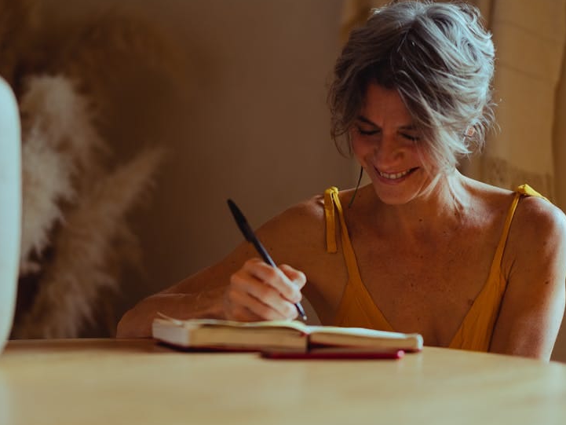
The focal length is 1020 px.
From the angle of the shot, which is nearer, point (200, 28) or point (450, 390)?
point (450, 390)

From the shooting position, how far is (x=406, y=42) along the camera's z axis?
5.16ft

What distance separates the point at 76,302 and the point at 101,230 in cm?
18

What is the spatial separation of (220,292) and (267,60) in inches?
56.9

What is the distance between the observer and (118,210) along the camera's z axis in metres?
2.50

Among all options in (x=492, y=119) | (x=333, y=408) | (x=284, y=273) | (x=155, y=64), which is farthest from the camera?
(x=155, y=64)

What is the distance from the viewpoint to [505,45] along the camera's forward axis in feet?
7.20

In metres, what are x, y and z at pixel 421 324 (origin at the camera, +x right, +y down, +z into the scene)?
(0.22, 0.18, 1.66)

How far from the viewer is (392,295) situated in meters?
1.69

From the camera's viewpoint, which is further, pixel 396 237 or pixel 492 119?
pixel 492 119

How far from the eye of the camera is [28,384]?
0.83 metres

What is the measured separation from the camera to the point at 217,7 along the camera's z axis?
2872mm

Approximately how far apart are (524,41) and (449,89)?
0.72 m

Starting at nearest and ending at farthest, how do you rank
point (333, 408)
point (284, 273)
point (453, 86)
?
point (333, 408), point (284, 273), point (453, 86)

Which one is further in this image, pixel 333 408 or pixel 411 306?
pixel 411 306

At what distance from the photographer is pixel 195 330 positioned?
1.12 meters

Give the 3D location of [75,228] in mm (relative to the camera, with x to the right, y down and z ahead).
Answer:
(-506, 38, 2473)

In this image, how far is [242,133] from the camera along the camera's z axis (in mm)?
2829

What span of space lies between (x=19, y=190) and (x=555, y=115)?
162cm

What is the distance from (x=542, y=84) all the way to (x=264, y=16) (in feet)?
2.86

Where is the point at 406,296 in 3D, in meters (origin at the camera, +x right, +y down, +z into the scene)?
(0.20, 0.14, 1.68)

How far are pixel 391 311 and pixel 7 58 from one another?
1.37m

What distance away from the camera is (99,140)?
101 inches
